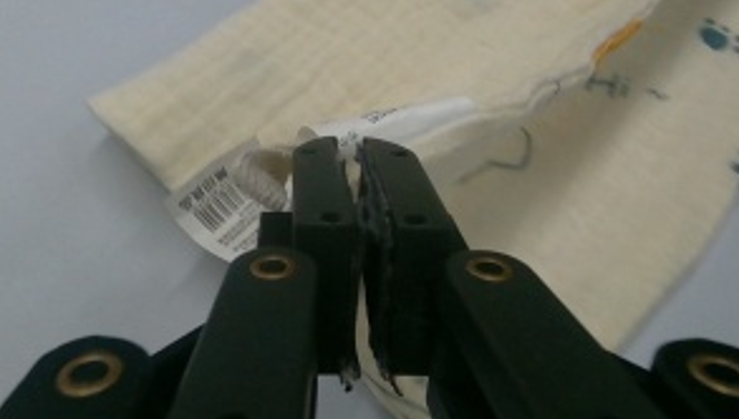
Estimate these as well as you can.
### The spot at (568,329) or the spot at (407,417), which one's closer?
The spot at (568,329) sits closer.

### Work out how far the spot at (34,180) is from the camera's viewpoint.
I'd estimate 15.5cm.

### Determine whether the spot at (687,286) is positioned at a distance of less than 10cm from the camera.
no

